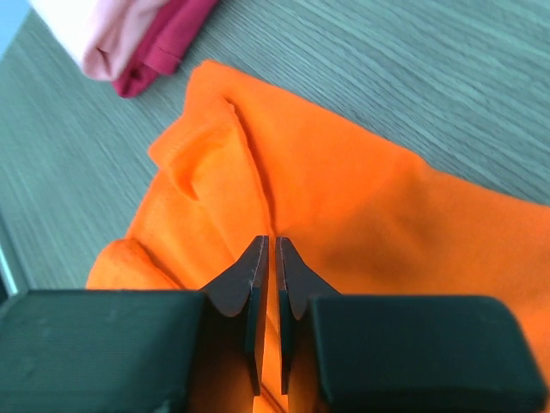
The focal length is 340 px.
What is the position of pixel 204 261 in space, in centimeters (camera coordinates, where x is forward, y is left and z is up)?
(18.7, 4.0, -3.1)

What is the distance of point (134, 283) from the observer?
7.66 inches

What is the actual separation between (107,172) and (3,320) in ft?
0.766

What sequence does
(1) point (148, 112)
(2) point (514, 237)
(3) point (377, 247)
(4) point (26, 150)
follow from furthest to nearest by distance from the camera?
(4) point (26, 150) > (1) point (148, 112) > (3) point (377, 247) > (2) point (514, 237)

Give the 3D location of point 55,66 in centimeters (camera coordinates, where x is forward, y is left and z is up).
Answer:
(29.6, 19.6, 12.4)

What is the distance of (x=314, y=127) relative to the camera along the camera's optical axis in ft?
0.551

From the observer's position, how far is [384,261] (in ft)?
0.483

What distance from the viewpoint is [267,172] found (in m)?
0.174

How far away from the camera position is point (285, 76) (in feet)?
0.615

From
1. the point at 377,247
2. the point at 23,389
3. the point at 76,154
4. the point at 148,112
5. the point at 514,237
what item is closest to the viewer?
the point at 23,389

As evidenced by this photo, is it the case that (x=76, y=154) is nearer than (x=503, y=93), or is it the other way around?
(x=503, y=93)

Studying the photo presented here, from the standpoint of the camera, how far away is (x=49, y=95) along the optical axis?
0.293m

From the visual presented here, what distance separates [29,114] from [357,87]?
0.299 meters

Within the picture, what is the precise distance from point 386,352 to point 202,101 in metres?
0.182

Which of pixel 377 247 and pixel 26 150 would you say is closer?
pixel 377 247

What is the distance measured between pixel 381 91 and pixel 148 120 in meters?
0.156

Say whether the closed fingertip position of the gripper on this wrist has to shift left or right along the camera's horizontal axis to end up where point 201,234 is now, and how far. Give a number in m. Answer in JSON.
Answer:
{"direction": "left", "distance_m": 0.040}

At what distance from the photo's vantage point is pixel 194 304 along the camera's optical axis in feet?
0.123

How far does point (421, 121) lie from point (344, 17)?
73mm

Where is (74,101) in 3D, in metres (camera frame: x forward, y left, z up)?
(0.274, 0.166, 0.086)

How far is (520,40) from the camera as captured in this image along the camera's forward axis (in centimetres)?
13.9

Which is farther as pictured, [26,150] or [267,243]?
[26,150]

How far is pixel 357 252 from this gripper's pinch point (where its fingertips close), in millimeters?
40

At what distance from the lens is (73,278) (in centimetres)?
24.3

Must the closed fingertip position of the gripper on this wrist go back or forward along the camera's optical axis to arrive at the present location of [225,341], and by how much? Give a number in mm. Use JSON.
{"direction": "back", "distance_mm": 99}

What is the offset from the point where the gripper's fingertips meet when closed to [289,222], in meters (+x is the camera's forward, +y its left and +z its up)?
(0.019, -0.009, 0.010)

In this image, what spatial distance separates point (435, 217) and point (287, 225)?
2.65 inches
